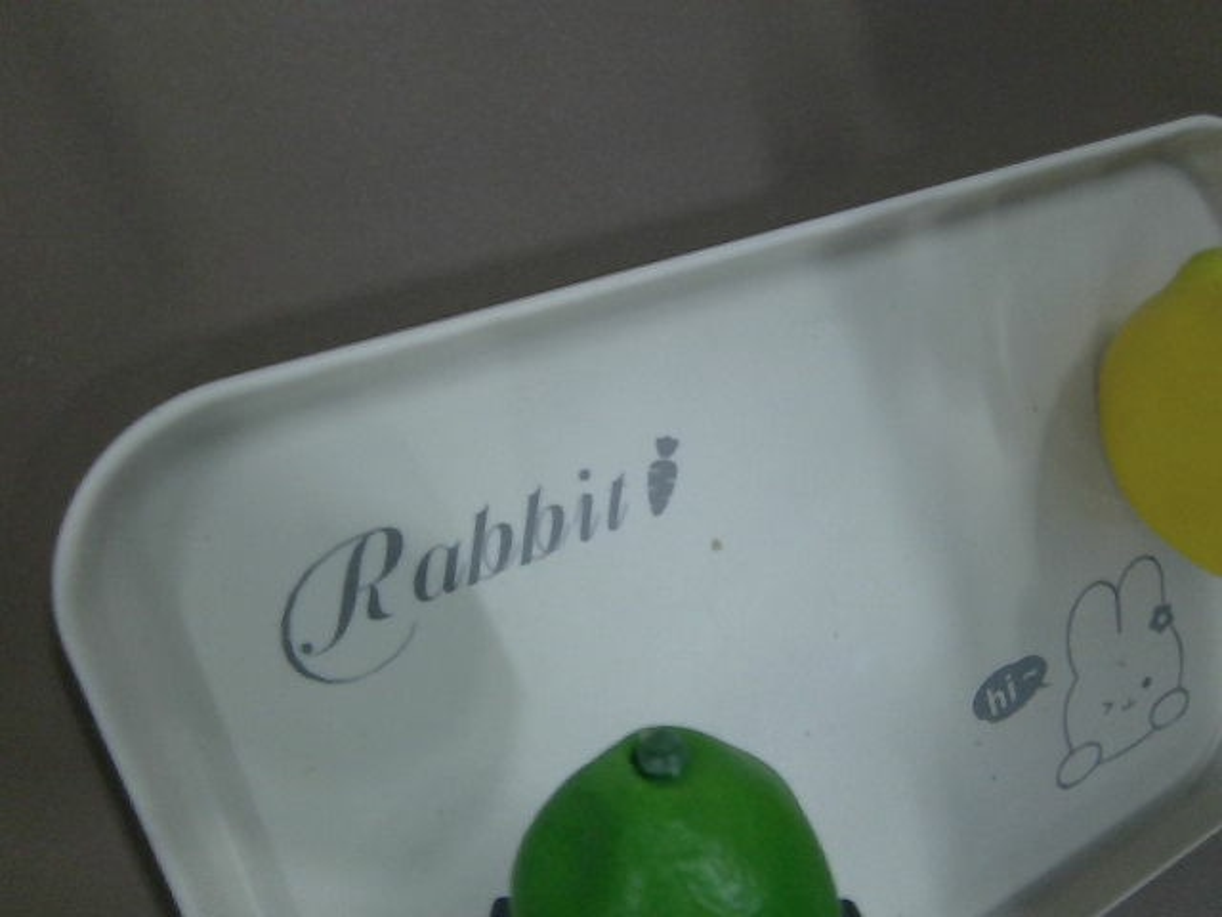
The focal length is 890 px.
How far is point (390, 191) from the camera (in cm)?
16.2
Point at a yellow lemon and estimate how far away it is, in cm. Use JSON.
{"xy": [1159, 381], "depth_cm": 22.3}
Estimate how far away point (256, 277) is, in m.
0.15
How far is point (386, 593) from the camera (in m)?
0.17
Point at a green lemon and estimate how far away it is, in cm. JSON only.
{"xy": [676, 826], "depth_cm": 13.0}
